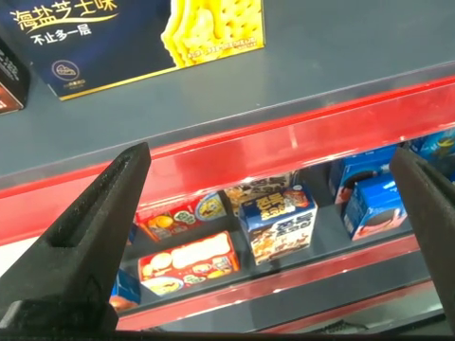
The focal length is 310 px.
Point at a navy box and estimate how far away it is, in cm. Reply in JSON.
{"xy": [122, 38], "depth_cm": 19.5}
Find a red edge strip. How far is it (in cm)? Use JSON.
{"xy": [226, 170], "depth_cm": 21.1}
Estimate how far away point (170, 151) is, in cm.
19.5
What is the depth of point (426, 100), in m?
0.21
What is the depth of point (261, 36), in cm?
22.1
